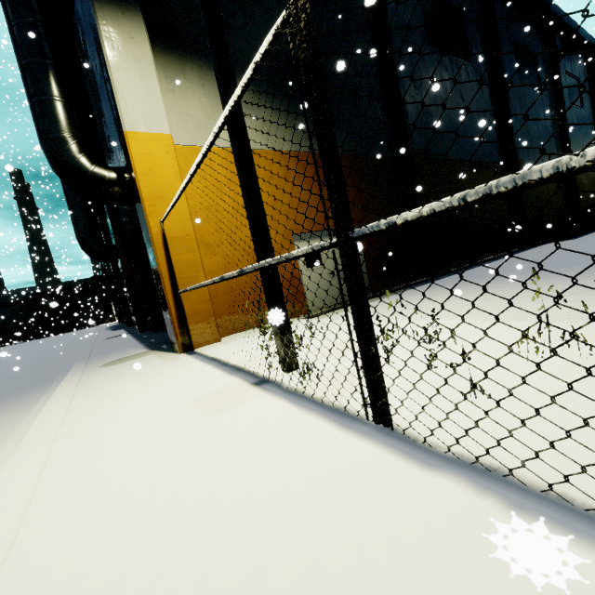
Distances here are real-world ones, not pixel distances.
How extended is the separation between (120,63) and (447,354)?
8.42 metres

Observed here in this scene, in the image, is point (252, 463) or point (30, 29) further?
point (30, 29)

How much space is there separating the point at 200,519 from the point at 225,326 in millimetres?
6369

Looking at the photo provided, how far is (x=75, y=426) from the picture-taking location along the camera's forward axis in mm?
3508

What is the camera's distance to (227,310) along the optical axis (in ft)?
25.8

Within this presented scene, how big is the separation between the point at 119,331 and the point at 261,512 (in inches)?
858

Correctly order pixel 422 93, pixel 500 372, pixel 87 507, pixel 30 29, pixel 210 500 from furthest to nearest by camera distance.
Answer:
pixel 422 93 → pixel 30 29 → pixel 500 372 → pixel 87 507 → pixel 210 500

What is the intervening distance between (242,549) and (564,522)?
1366 mm

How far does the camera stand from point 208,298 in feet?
23.4

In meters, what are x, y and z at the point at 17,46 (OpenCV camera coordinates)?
(-6.26, -5.59, 6.64)

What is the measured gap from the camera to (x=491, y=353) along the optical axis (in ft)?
9.82

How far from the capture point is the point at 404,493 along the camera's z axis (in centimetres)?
150

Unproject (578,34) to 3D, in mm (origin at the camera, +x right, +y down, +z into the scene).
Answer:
(22289, -20815, 23578)

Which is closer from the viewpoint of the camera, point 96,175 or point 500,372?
point 500,372

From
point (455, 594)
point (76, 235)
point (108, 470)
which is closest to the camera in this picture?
point (455, 594)

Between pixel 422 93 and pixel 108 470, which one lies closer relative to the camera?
pixel 108 470

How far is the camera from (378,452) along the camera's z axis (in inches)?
73.3

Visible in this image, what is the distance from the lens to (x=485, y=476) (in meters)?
1.50

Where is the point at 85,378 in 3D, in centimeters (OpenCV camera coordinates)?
(-448, 172, 628)

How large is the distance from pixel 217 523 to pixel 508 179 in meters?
2.11

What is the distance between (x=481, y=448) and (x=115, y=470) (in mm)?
2579

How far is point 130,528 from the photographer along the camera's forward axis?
1.67 meters

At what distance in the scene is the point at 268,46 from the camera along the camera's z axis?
2.26 meters
